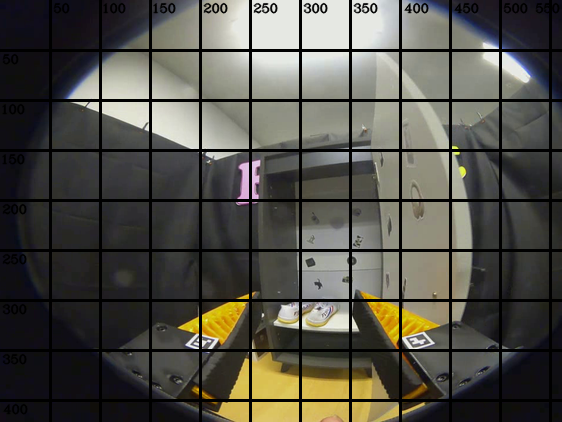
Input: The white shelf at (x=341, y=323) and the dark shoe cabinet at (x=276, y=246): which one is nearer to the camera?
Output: The white shelf.
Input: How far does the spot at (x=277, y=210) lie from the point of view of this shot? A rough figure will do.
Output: 66 centimetres.
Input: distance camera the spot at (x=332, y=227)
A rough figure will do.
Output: 74 centimetres.
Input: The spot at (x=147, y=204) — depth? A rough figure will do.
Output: 87 centimetres.
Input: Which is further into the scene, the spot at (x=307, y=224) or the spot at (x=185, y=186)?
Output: The spot at (x=185, y=186).
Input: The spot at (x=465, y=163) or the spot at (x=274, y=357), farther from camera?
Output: The spot at (x=465, y=163).
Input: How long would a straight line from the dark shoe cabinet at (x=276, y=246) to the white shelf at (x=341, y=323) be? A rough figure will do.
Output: 35 centimetres.
